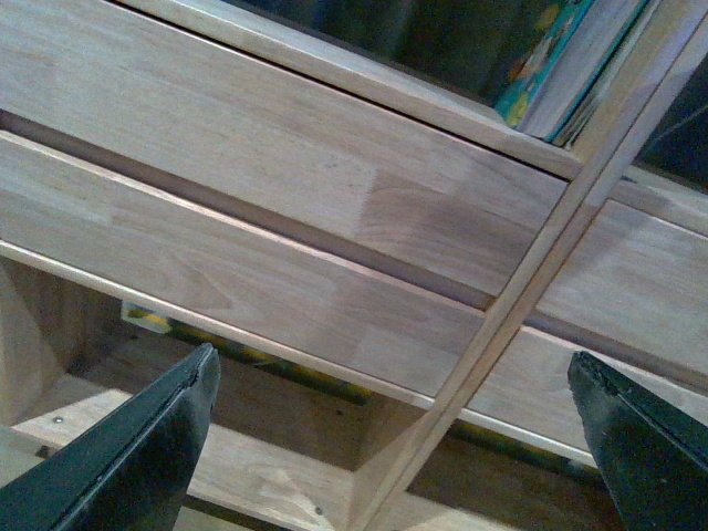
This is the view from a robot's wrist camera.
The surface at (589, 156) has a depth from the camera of 38.2 cm.
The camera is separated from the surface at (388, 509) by 65.0 cm.
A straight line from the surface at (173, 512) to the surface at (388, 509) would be 65.0 cm long.
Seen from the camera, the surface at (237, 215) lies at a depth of 45.4 cm.
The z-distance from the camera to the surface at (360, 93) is 37.6 cm.
